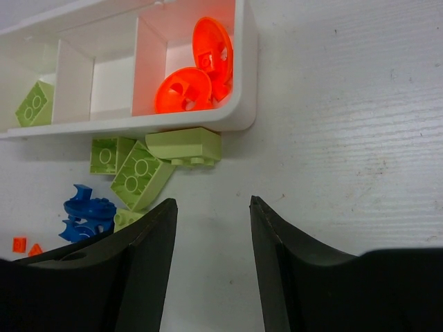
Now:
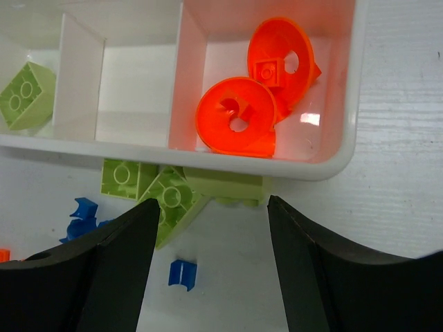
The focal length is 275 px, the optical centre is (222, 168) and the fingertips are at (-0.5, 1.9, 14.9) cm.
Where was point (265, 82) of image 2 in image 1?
[205, 69]
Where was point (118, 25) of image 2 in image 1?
[100, 43]
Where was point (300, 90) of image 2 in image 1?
[227, 69]
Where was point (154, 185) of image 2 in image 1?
[128, 159]
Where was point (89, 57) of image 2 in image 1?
[81, 71]
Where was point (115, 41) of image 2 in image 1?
[101, 57]
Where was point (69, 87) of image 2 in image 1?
[65, 93]
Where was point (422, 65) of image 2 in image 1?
[324, 41]
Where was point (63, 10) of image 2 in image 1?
[59, 37]
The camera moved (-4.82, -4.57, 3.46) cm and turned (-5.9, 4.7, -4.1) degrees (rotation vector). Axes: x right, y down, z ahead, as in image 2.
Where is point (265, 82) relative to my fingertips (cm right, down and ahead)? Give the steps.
Same point in image 1: (205, 69)
Lens distortion: small
Corrected for the turn = (205, 69) rotated by (5.9, -4.7, 4.1) degrees = (189, 33)
Shift in x = 189 - 265 = -76 px
Pixels from centre = 189 - 222 = -33 px
Depth = (focal length * move right - pixels from centre * move ahead) / shift = (275 * (-4.82) - (-33) * 3.46) / (-76) = (-1325.5 - (-114.18)) / (-76) = -1211.32 / (-76) = 15.9 cm
Right of the camera = (x - centre x) * depth / focal length = (265 - 222) * 15.9 / 275 = 2.5 cm
Down from the camera = (y - centre y) * depth / focal length = (82 - 168) * 15.9 / 275 = -5.0 cm
Offset = (right, down, depth) - fingertips = (2.5, -5.0, 15.9) - (-0.5, 1.9, 14.9) = (3.0, -6.9, 1.0) cm
Between the fingers? no
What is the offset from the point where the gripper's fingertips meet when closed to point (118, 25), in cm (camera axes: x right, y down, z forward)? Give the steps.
Same point in image 1: (100, 43)
Lens distortion: small
Corrected for the turn = (100, 43) rotated by (5.9, -4.7, 4.1) degrees = (75, -10)
Shift in x = 75 - 118 = -43 px
Pixels from centre = 75 - 222 = -147 px
Depth = (focal length * move right - pixels from centre * move ahead) / shift = (275 * (-4.82) - (-147) * 3.46) / (-43) = (-1325.5 - (-508.62)) / (-43) = -816.88 / (-43) = 19.0 cm
Right of the camera ≈ -7.4 cm
Down from the camera ≈ -10.0 cm
Offset = (right, down, depth) - fingertips = (-7.4, -10.0, 19.0) - (-0.5, 1.9, 14.9) = (-6.9, -11.9, 4.1) cm
Between the fingers? no
